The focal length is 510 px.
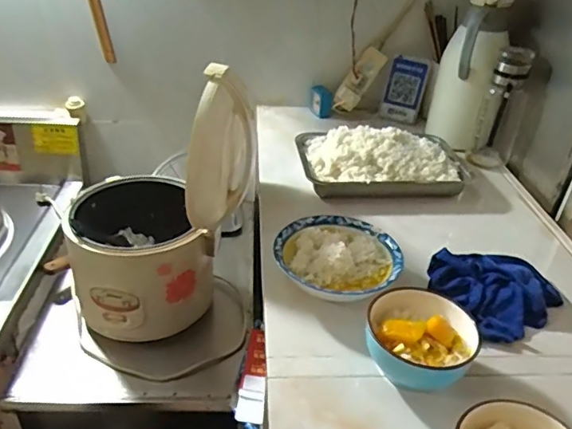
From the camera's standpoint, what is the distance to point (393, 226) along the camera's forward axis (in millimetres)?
864

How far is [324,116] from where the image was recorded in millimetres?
1205

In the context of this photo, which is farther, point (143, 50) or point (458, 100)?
point (143, 50)

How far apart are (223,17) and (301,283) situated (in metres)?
0.775

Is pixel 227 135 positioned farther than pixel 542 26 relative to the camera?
No

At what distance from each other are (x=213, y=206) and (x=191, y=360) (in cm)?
29.8

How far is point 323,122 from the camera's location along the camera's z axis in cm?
120.6

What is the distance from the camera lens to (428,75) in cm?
114.2

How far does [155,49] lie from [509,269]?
96.4cm

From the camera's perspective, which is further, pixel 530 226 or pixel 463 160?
pixel 463 160

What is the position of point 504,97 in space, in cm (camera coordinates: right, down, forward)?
(40.5, -21.6, 95.0)

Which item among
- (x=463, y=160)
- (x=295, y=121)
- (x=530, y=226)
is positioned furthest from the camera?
(x=295, y=121)

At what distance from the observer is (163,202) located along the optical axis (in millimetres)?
994

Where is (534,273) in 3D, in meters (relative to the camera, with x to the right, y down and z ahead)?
(0.352, 0.084, 0.725)

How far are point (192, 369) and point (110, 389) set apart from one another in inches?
5.29

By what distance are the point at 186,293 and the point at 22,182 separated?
54.8 centimetres

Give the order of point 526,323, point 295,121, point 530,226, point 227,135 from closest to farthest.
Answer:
point 526,323 < point 227,135 < point 530,226 < point 295,121

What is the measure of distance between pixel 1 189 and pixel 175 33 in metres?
0.538

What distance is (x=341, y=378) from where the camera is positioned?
587mm

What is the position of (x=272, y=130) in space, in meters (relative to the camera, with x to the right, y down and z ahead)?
(-0.031, -0.191, 1.162)

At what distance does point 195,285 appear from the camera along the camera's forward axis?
0.891 metres

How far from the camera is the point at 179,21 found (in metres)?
1.190

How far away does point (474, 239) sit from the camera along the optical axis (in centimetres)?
90.8
